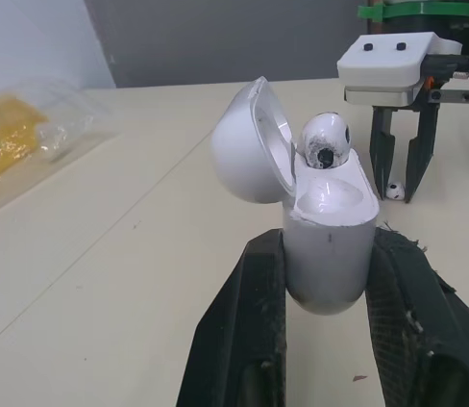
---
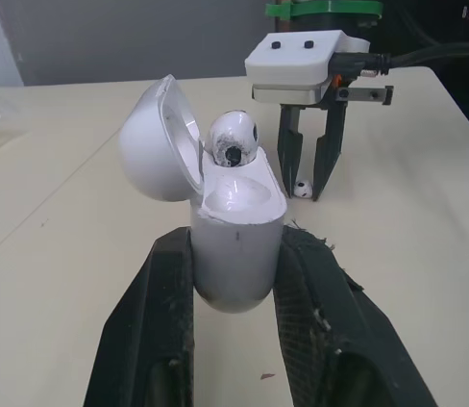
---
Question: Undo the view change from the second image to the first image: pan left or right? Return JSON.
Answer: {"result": "right"}

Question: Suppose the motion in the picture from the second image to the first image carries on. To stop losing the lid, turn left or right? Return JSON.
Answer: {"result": "right"}

